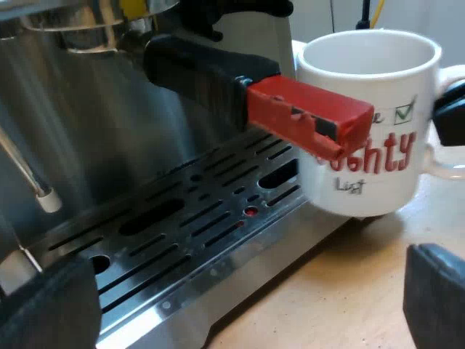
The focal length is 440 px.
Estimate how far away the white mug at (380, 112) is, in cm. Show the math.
Actual size ≈ 12.9 cm
Endpoints: (380, 30), (380, 214)
Size in the image = 214 − 30 = 184 px
Depth = focal length × actual size ÷ size in the image = 440 × 12.9 ÷ 184 = 30.8 cm
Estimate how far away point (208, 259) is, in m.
0.294
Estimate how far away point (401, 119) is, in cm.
26.6
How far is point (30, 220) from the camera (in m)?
0.318
